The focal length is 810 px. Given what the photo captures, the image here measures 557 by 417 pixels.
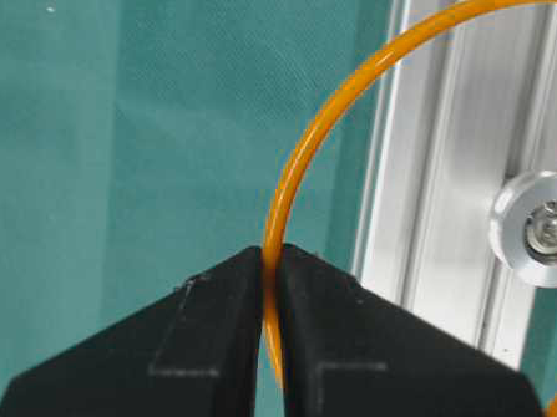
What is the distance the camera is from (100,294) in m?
0.299

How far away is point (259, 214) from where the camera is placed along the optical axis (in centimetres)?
29.4

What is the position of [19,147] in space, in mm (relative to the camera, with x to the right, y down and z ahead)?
(-91, -22, 285)

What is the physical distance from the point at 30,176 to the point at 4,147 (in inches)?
0.52

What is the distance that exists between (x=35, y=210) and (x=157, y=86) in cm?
6.4

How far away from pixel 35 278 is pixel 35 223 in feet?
0.069

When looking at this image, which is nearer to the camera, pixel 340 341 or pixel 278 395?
pixel 340 341

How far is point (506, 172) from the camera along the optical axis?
266 mm

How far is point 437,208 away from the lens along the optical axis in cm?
26.8

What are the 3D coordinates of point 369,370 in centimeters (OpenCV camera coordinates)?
(1.0, 1.7, 8.5)

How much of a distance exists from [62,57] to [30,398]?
0.218 metres

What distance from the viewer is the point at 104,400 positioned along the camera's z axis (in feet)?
0.254

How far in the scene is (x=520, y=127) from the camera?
264 millimetres

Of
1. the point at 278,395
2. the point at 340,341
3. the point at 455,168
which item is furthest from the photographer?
the point at 278,395

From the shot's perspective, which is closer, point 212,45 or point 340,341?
point 340,341

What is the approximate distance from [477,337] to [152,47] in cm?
15.1

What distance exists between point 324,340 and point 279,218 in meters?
0.064

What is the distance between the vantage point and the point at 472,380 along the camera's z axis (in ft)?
0.269

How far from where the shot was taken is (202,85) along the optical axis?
282mm

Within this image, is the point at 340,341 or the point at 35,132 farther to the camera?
the point at 35,132

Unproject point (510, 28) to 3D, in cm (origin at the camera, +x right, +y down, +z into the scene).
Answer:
(7.2, -5.6, 25.6)

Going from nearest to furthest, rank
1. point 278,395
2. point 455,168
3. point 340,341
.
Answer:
point 340,341 < point 455,168 < point 278,395

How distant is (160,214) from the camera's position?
29.2 centimetres
